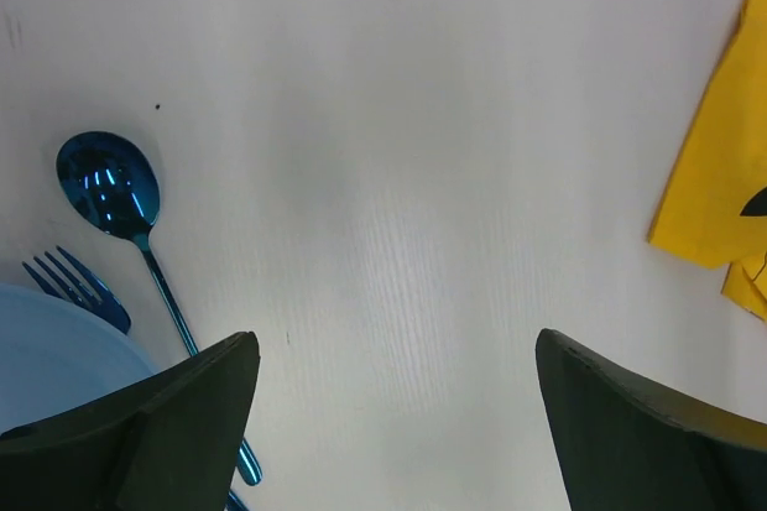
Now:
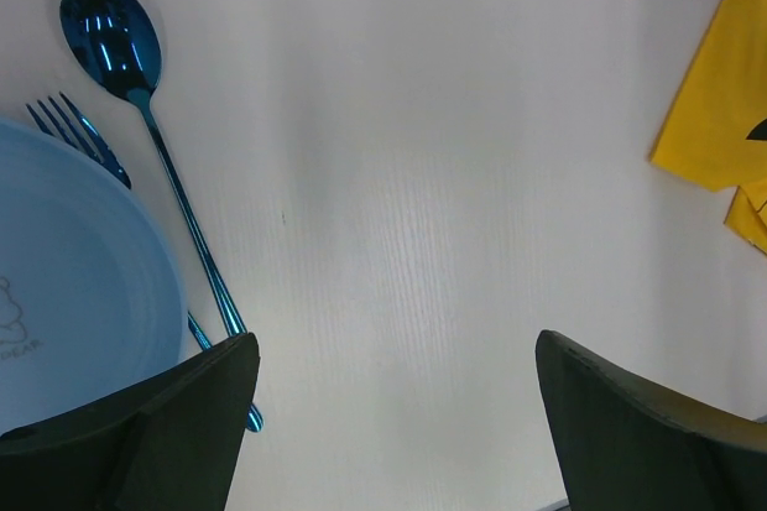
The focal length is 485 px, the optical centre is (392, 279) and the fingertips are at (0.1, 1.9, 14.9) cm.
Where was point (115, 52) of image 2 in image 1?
[115, 202]
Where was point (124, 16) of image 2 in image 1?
[125, 170]
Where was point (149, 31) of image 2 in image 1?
[148, 177]
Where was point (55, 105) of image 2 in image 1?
[52, 260]
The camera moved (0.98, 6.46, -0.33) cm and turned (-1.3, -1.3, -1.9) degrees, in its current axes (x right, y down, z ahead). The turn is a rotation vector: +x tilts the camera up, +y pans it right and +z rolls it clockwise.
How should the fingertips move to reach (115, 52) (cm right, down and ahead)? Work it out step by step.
In image 1: (115, 202)
Lens distortion: small
Corrected for the turn = (115, 202) rotated by (1.3, 1.3, 1.9) degrees = (131, 183)
Shift in y = 183 - 52 = 131 px
Pixels from centre = 183 - 279 = -96 px
Depth = (focal length * move down - pixels from centre * move ahead) / shift = (485 * 6.46 - (-96) * (-0.33)) / 131 = (3133.1 - 31.68) / 131 = 3101.42 / 131 = 23.7 cm
Right of the camera ≈ -13.7 cm
Down from the camera ≈ -11.3 cm
From the fingertips = (right, down, depth) - fingertips = (-13.7, -11.3, 23.7) - (0.1, 1.9, 14.9) = (-13.8, -13.2, 8.8) cm
Between the fingers? no
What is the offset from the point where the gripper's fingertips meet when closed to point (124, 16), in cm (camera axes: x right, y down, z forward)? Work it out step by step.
In image 1: (125, 170)
Lens distortion: small
Corrected for the turn = (125, 170) rotated by (1.3, 1.3, 1.9) degrees = (142, 151)
Shift in y = 151 - 16 = 135 px
Pixels from centre = 151 - 279 = -128 px
Depth = (focal length * move down - pixels from centre * move ahead) / shift = (485 * 6.46 - (-128) * (-0.33)) / 135 = (3133.1 - 42.24) / 135 = 3090.86 / 135 = 22.9 cm
Right of the camera ≈ -12.9 cm
Down from the camera ≈ -12.6 cm
From the fingertips = (right, down, depth) - fingertips = (-12.9, -12.6, 22.9) - (0.1, 1.9, 14.9) = (-13.0, -14.5, 8.0) cm
Between the fingers? no
